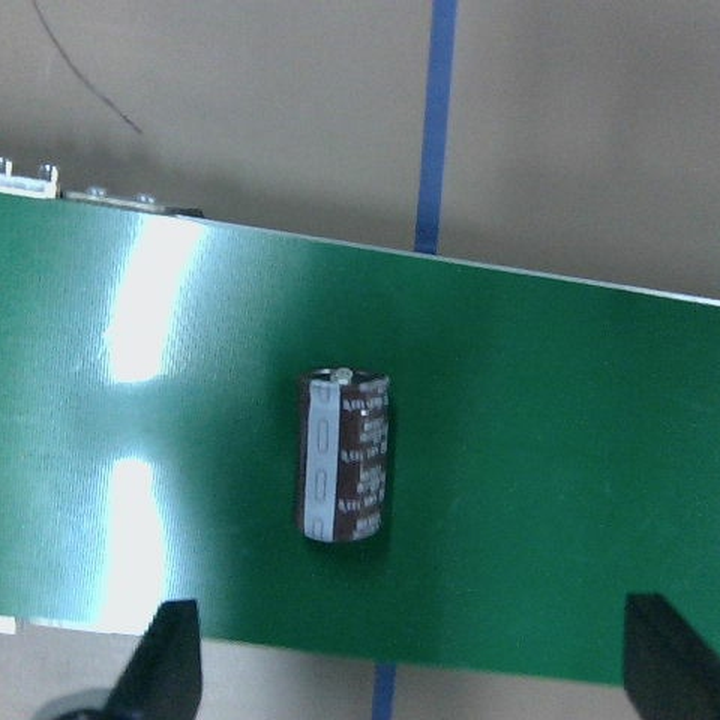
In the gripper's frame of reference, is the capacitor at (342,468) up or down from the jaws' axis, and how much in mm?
up by 16 mm
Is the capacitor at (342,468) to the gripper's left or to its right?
left
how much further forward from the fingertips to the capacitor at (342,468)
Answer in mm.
69 mm
